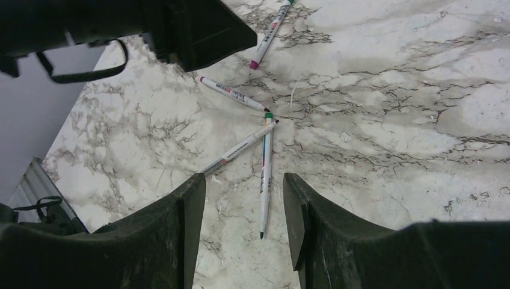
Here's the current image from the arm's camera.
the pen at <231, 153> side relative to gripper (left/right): Left
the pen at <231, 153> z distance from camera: 30 cm
